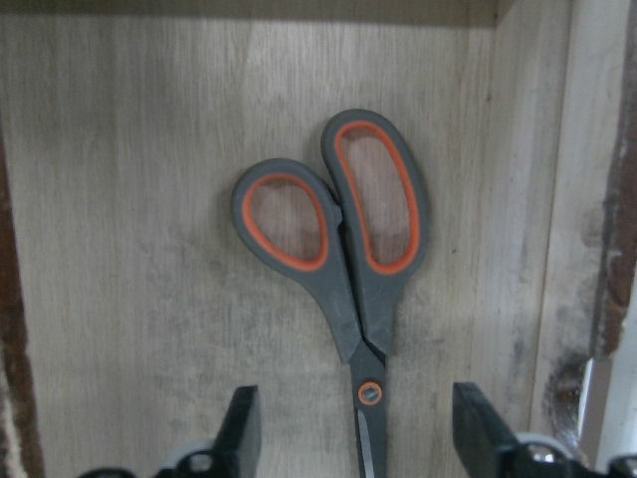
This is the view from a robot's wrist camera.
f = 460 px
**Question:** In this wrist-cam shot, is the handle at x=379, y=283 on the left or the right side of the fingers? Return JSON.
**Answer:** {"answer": "right"}

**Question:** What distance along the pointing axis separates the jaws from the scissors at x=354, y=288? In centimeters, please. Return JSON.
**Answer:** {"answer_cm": 4.0}

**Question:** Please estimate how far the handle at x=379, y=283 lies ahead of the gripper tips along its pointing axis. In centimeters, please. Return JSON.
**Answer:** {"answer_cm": 3.8}

